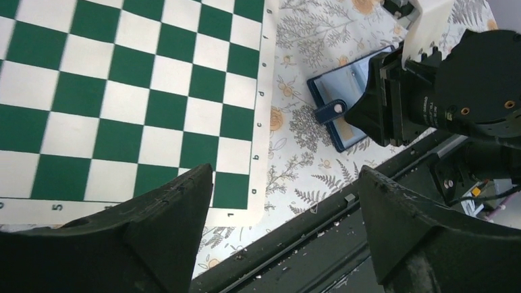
Are the gripper fingertips closer than 30 cm to the chessboard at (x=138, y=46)?
a. Yes
b. No
Answer:
a
How much reach is still needed along the approach axis to get level with the card holder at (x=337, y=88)?
a. 14.8 cm
b. 20.9 cm
Answer:
b
What side-to-side motion aligns the claw with the card holder?
a. left 6.7 cm
b. right 6.7 cm
Answer:
b
